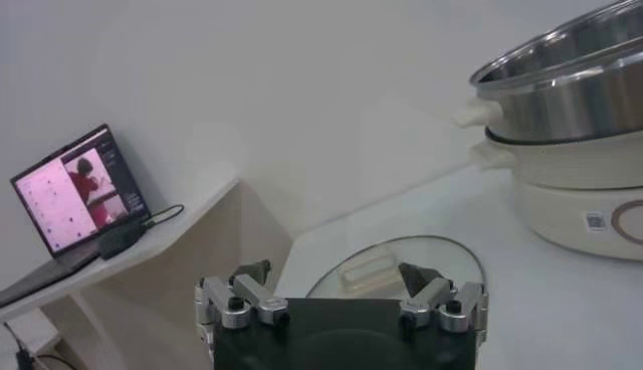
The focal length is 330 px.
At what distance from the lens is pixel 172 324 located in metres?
1.024

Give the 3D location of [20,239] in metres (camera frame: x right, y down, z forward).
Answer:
(-0.929, 0.163, 1.005)

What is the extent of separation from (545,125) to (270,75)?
580 millimetres

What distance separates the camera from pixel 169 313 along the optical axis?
1.012 meters

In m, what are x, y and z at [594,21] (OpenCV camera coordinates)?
(0.374, -0.227, 0.452)

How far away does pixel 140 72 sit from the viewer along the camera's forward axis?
31.25 inches

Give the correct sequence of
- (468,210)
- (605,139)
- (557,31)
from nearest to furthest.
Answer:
(605,139)
(557,31)
(468,210)

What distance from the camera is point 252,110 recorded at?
784 mm

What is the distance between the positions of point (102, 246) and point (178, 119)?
1.149 ft

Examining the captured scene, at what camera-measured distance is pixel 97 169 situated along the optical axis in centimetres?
85.5

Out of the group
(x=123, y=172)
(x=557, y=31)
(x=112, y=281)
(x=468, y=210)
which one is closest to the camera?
(x=557, y=31)

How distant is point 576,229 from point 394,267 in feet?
0.732

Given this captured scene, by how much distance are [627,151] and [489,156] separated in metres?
0.136

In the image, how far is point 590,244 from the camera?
0.355 metres

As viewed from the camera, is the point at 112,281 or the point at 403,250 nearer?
the point at 403,250

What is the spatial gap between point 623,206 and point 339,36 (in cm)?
57.7

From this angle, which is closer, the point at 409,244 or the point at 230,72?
the point at 409,244

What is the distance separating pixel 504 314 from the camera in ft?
1.197

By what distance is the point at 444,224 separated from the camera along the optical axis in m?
0.582

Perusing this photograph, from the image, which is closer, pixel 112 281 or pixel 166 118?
pixel 166 118

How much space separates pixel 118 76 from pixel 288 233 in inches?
22.65

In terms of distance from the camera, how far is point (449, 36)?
67.1 centimetres

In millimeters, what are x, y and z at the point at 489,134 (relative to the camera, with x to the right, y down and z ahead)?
(214, -67, 423)
